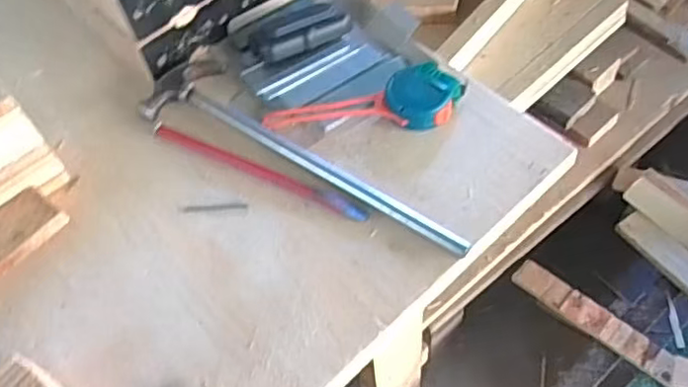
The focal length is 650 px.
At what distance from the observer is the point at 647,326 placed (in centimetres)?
101.8

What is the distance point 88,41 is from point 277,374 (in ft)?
1.52

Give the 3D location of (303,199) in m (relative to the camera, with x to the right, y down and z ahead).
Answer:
(-0.037, 0.006, 0.597)

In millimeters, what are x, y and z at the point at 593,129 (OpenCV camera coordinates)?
(442, -113, 1147)

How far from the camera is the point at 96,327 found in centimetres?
54.6

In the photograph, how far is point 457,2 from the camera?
1.08 m

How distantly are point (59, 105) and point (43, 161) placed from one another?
0.12m

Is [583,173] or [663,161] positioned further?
[663,161]

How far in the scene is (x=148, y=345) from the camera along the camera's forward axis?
1.749 ft

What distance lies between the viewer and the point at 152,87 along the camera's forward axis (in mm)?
687

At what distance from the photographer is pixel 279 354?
51.9cm

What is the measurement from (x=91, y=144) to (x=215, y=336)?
26.1cm

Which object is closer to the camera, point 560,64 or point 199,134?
point 199,134

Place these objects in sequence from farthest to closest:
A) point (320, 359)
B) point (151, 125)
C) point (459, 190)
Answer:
point (151, 125) > point (459, 190) > point (320, 359)

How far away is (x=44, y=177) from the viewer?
61.7 cm

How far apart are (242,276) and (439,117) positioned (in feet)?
0.80

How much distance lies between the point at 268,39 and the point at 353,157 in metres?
0.16

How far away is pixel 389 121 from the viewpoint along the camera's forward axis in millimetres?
642

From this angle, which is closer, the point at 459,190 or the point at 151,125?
the point at 459,190

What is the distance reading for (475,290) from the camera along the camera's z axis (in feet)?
3.48

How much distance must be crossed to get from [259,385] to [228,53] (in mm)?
373

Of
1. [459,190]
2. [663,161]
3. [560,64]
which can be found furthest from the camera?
[663,161]

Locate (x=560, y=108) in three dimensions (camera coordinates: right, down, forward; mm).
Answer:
(380, -150, 1133)
